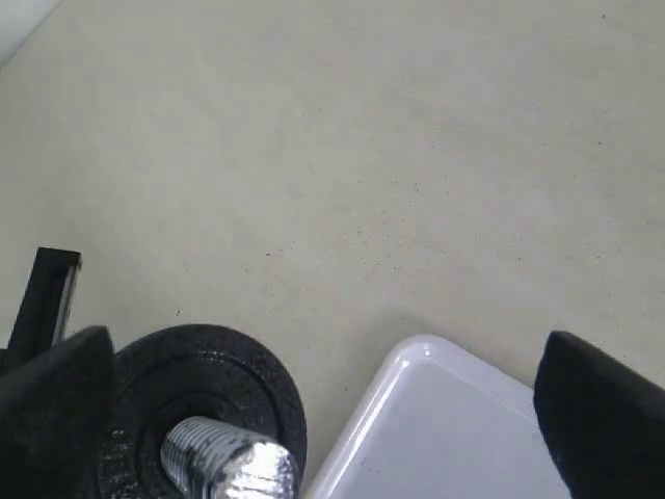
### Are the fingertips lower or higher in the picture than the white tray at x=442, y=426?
Higher

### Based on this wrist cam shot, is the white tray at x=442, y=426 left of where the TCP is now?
No

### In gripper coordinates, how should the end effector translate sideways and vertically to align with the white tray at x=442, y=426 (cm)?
right 7.6, down 16.9

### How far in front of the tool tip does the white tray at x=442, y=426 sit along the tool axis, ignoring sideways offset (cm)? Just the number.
17.0

